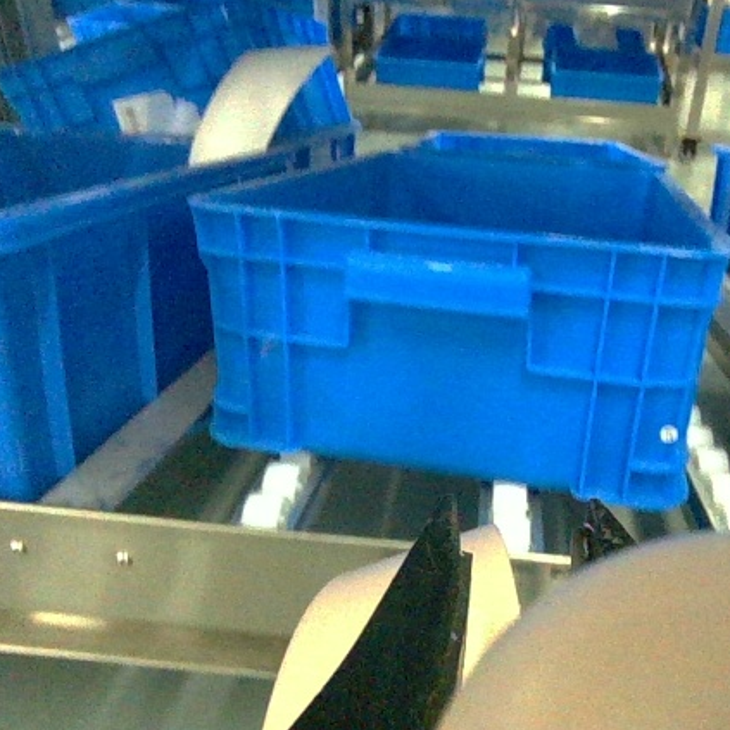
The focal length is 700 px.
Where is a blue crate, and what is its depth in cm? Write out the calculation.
Pixel: (461, 321)
Endpoints: (206, 264), (704, 342)
Size in the image = sqrt((704 - 206)^2 + (342 - 264)^2) = 504 px
Real size: about 29.3 cm
Depth = focal length * real size / size in the image = 700 * 29.3 / 504 = 40.7 cm
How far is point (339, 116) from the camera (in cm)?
104.6
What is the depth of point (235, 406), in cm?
44.5
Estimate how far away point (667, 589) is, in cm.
6.8
